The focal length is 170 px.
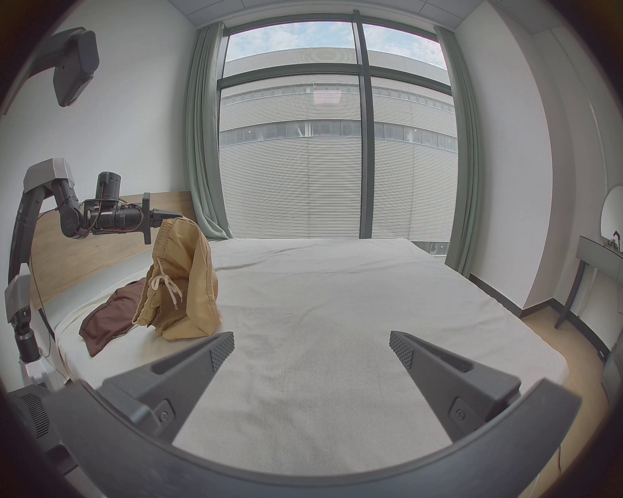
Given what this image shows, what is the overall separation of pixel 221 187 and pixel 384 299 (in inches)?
59.33

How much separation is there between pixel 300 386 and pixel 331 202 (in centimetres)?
141.8

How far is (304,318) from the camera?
50.0 cm

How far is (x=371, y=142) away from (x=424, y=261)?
40.82 inches

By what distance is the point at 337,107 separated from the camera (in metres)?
1.24

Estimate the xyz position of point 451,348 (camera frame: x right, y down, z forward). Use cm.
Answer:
(37.4, 26.1, 32.2)

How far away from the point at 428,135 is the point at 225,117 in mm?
1932

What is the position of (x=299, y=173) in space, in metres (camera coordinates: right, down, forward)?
(-0.105, -0.672, 1.417)

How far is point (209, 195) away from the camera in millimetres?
1335

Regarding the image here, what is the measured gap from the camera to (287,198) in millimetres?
1477

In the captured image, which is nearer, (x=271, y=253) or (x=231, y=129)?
(x=271, y=253)

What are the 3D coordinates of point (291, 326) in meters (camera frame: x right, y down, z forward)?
(-0.056, 0.226, 0.466)

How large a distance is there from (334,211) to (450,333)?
130.5 cm

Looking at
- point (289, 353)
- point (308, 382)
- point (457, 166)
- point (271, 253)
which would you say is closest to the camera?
point (308, 382)

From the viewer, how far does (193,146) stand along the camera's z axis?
1.17 m

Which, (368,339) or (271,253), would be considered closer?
(368,339)

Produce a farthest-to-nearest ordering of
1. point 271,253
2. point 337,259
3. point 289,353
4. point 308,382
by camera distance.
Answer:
point 271,253 > point 337,259 > point 289,353 > point 308,382

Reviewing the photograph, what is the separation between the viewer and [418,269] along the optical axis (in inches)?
31.50

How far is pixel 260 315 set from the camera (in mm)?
515

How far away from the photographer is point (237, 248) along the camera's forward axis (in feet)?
3.96

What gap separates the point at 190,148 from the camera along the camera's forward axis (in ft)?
3.82

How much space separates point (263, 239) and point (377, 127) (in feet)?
4.63
